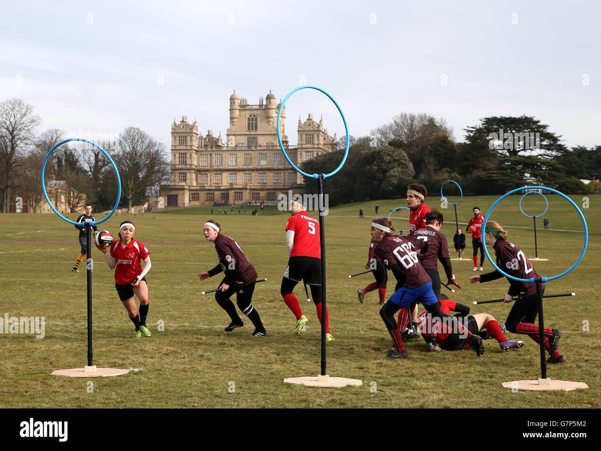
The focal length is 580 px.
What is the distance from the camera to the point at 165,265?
22.6 m

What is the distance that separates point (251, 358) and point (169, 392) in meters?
1.83

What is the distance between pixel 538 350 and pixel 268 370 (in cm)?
400

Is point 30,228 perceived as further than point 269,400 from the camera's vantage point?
Yes

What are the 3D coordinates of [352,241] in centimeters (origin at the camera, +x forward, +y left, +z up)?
(3730, -340, -101)

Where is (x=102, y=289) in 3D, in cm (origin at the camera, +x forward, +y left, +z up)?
(1550, 532, -171)

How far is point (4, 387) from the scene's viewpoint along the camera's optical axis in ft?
21.3

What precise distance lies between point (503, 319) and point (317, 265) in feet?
13.1

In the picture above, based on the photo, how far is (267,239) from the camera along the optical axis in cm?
3698

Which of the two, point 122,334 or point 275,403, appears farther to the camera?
point 122,334

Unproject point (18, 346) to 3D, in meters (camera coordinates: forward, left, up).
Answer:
(8.69, 4.25, -1.83)

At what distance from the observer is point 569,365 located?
7.43 metres

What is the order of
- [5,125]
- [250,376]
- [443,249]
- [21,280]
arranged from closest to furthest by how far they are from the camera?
1. [250,376]
2. [443,249]
3. [21,280]
4. [5,125]

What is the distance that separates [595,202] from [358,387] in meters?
71.6

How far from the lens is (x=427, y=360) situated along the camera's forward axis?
789 cm

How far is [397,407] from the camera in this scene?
5734 mm

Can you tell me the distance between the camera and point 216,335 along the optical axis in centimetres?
957

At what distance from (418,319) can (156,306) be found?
6.25 metres

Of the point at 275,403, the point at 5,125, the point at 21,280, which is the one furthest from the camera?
the point at 5,125

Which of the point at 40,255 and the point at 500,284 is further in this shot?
the point at 40,255

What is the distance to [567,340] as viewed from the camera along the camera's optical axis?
892cm

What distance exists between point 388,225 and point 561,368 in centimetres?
290

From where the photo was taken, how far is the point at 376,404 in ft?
19.1
